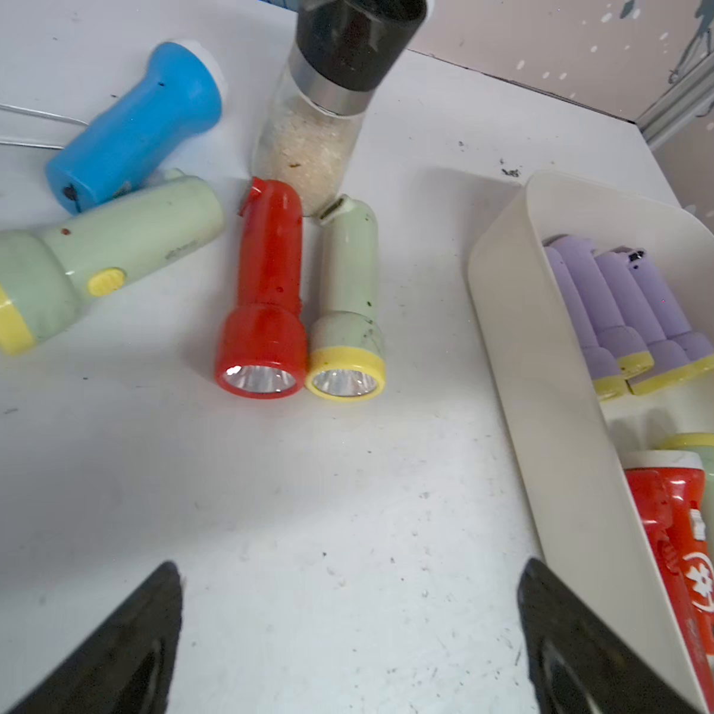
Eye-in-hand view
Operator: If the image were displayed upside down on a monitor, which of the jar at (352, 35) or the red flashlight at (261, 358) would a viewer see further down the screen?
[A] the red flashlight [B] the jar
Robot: B
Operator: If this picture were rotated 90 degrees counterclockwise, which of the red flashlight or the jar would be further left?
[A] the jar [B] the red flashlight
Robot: A
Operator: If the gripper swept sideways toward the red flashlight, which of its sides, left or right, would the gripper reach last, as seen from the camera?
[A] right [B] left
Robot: B
